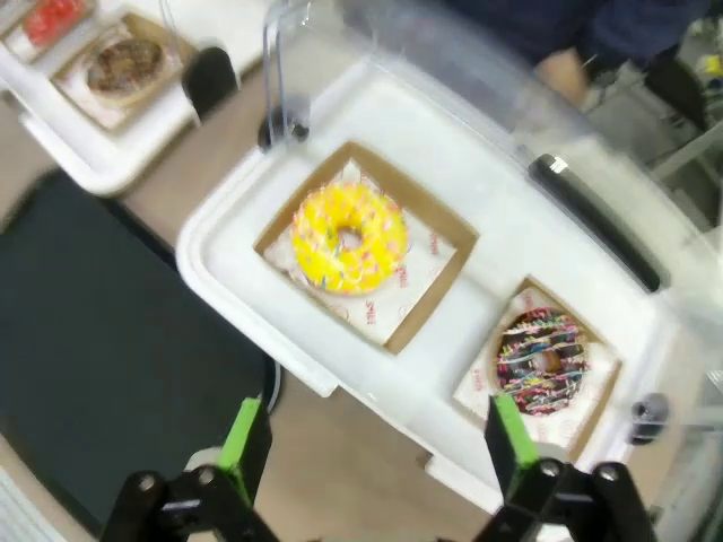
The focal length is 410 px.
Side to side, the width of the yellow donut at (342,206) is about 90 millimetres.
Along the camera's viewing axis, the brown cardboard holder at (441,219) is 346 millimetres out.
